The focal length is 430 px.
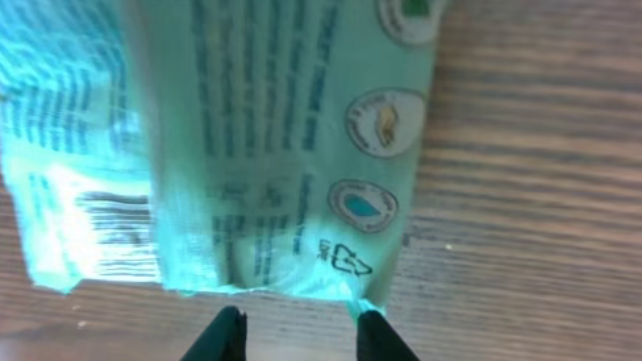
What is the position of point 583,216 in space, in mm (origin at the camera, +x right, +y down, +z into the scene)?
(60, 8, 98)

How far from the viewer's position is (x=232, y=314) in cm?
8.9

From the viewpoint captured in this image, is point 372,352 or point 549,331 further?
point 549,331

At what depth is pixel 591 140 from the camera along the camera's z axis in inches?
3.49

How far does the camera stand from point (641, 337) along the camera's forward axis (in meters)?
0.12

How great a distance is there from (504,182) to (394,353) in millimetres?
46

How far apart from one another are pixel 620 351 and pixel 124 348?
0.483 ft

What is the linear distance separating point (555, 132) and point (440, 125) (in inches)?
0.93

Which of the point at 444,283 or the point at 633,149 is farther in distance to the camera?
the point at 444,283

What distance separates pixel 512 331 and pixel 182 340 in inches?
3.82

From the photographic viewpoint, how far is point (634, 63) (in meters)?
0.08

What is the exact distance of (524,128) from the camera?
88 millimetres

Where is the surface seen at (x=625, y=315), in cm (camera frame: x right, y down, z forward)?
(8.0, 3.6, 11.3)

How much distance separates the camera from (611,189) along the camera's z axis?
0.09 metres

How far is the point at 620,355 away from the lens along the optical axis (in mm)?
121

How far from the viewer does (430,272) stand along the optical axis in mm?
110

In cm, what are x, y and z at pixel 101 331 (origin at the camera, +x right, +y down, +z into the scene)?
(-6.8, 4.7, 13.1)

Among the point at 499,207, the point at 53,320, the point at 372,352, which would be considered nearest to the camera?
the point at 372,352

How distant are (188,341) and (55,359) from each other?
50mm

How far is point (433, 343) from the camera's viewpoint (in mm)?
123

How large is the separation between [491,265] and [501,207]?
0.02m

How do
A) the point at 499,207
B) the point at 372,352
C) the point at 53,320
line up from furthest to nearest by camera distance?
the point at 53,320 → the point at 499,207 → the point at 372,352
